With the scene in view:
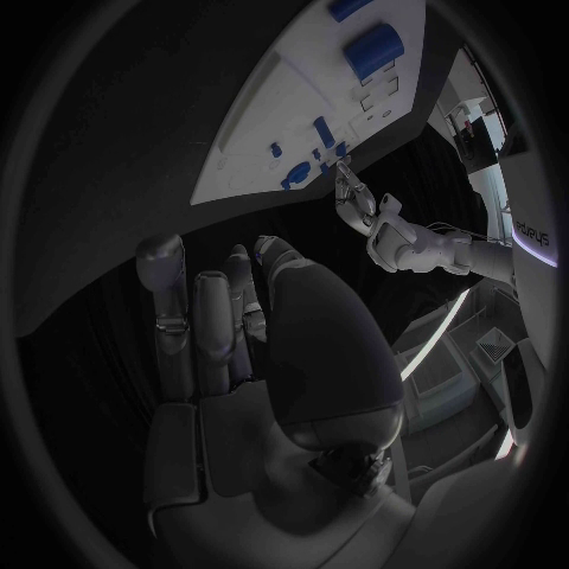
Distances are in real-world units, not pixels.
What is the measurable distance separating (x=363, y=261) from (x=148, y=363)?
1.417 meters

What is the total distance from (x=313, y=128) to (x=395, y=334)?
129.2 cm

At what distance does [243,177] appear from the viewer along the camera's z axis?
0.255m

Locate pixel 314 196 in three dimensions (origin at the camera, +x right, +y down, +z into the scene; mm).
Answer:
(173, -359, 750)

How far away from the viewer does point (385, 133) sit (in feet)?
1.074

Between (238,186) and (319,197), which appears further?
(319,197)

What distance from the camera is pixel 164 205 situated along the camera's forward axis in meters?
0.193

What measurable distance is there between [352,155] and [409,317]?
1.126m

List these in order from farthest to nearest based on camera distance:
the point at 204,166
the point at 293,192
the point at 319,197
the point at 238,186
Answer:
the point at 319,197, the point at 293,192, the point at 238,186, the point at 204,166

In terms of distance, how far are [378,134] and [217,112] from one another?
44.8cm

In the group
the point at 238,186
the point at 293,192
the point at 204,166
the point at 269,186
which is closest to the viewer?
the point at 204,166

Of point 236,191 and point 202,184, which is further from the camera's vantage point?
point 236,191

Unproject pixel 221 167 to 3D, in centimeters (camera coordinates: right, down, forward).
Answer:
(-8.5, -13.4, 19.7)

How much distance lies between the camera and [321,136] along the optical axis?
0.180 m

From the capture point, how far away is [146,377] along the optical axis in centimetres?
67.2

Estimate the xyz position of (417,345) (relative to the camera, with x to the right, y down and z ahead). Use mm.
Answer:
(1878, 668, 1640)

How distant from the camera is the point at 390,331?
102.7 centimetres

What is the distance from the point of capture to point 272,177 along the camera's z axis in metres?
0.314

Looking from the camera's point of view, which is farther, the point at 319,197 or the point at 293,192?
the point at 319,197

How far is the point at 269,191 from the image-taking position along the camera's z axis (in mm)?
397

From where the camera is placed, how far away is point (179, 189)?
18.8cm

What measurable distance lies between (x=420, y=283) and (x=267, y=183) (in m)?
1.304

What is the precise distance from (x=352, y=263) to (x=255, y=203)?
0.772 meters
